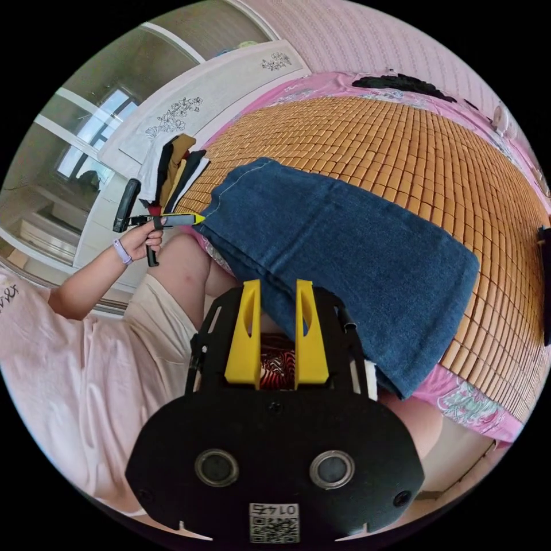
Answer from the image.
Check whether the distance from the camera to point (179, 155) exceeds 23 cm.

yep

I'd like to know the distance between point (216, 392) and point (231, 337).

3.0 cm

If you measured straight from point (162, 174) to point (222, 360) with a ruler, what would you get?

69.9 cm

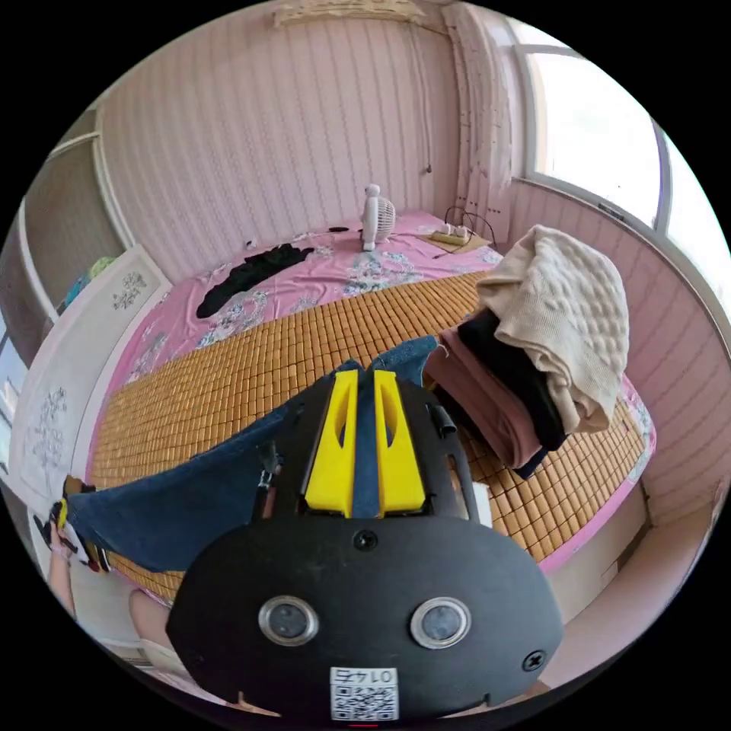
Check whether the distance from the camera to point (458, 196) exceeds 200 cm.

nope

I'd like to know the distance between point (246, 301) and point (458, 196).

160.4 cm

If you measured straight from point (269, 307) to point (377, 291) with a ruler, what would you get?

39.3 cm

